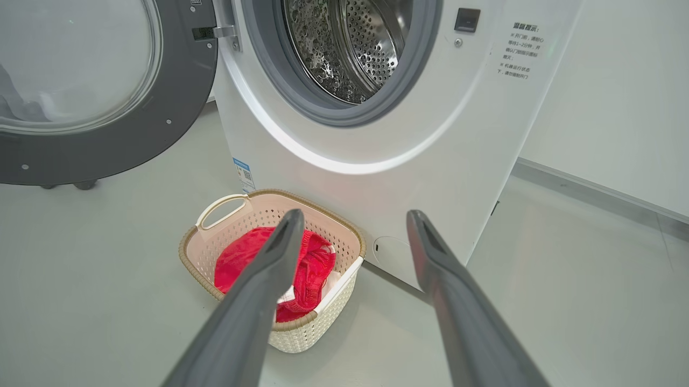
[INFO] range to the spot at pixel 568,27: 204 millimeters.
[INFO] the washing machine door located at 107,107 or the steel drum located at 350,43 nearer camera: The washing machine door.
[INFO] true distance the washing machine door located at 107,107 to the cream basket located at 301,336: 418 millimeters.
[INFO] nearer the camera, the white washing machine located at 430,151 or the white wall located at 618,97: The white washing machine.
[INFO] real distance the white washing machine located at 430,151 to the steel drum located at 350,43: 511 millimeters.
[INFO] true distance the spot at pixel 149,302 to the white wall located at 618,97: 1090 millimeters.
